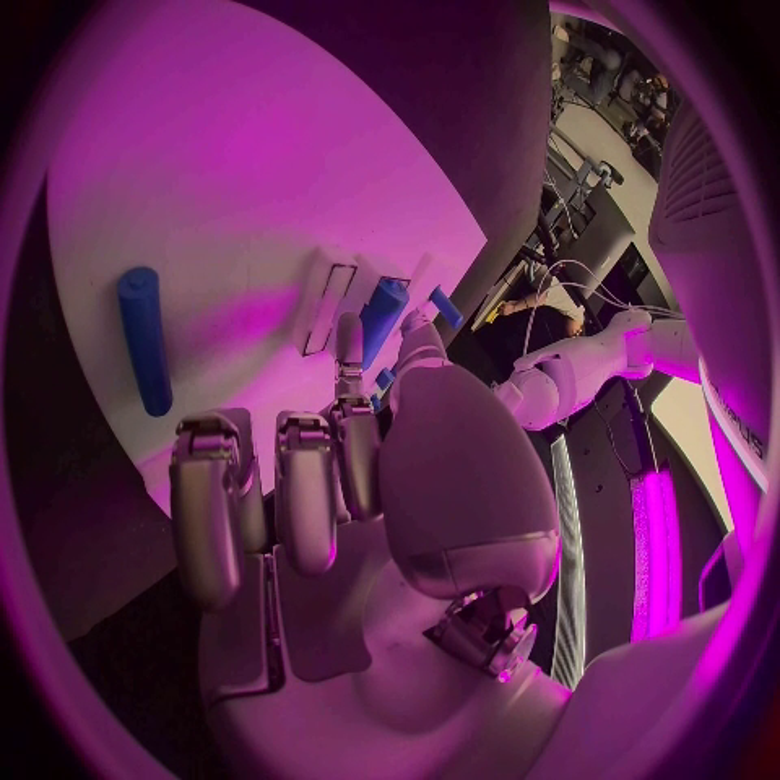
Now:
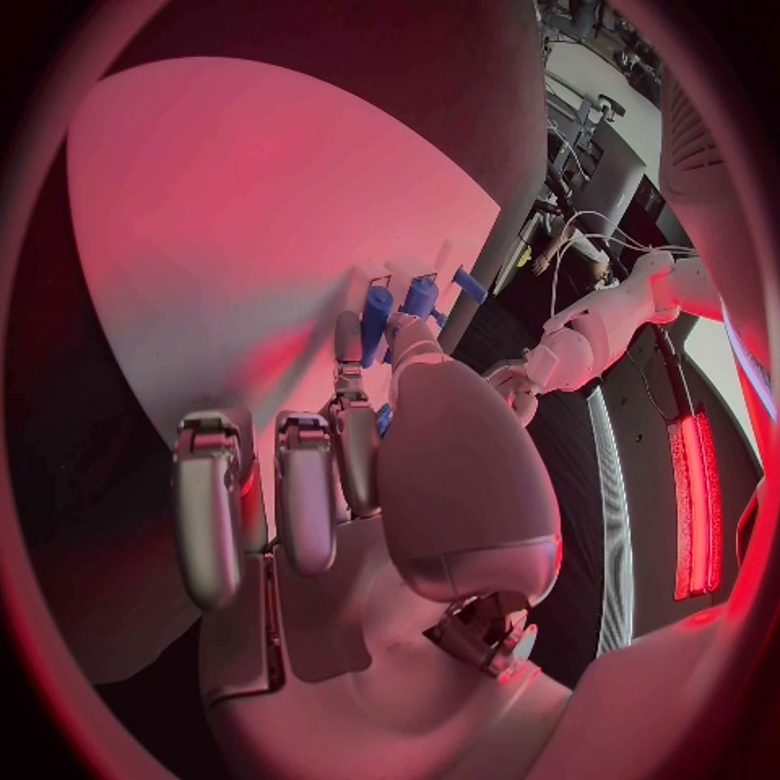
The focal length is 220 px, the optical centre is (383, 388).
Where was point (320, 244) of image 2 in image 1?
[287, 214]
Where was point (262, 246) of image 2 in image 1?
[224, 197]
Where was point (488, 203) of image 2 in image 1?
[475, 231]
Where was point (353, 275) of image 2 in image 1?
[317, 257]
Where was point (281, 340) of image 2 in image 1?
[233, 309]
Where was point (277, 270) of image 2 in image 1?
[236, 229]
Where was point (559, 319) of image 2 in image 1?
[530, 358]
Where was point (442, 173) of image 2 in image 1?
[431, 180]
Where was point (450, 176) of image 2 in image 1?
[439, 187]
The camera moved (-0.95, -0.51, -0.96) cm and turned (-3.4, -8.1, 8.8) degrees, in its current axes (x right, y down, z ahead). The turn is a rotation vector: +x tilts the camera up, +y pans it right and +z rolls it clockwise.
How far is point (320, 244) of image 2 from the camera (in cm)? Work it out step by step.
In image 1: (287, 214)
Lens distortion: too large to triangulate
Depth ~ 8.4 cm
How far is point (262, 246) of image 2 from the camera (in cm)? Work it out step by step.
In image 1: (224, 197)
Lens distortion: too large to triangulate
Depth ~ 6.4 cm
